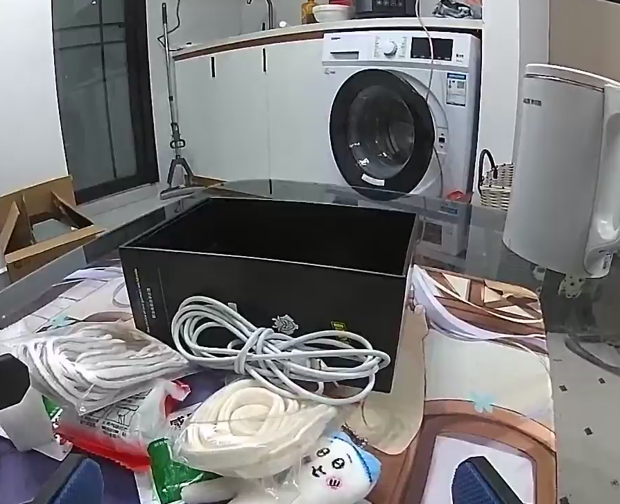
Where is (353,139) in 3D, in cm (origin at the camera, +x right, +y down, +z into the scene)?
(16.6, -42.9, 157.9)

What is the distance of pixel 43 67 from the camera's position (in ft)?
4.138

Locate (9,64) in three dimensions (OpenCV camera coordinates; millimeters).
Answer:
(-1042, -758, 1157)

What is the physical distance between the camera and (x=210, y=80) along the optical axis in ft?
7.091

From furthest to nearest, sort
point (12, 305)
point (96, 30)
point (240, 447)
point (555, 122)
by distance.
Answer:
point (96, 30), point (555, 122), point (12, 305), point (240, 447)

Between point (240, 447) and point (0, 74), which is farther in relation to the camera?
point (0, 74)

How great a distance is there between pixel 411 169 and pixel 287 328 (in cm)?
123.6

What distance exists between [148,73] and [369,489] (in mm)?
2575

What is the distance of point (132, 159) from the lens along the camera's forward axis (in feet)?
7.692

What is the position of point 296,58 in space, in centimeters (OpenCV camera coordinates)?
(-4.4, -86.2, 174.8)

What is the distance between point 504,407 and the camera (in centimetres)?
21.9

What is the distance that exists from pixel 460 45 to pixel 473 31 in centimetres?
8.7

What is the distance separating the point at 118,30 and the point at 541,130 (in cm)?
239.0

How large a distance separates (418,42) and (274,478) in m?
1.464

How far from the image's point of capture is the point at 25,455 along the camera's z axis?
17.4cm

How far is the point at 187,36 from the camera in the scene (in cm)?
233.0

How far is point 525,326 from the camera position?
302 mm

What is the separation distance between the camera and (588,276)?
1.328 feet

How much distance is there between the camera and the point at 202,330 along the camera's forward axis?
0.807 ft

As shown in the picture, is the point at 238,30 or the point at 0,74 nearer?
the point at 0,74

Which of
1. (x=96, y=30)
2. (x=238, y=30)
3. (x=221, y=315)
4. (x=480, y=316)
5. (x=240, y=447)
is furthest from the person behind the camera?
(x=238, y=30)

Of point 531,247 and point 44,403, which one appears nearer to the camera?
point 44,403

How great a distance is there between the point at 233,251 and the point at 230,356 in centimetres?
15.3
